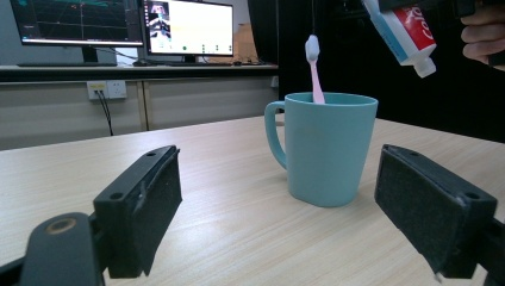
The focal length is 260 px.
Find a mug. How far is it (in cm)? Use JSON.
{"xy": [324, 148], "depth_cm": 22.7}
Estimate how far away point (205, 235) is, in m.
0.210
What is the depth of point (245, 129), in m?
0.525
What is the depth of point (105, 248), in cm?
6.4
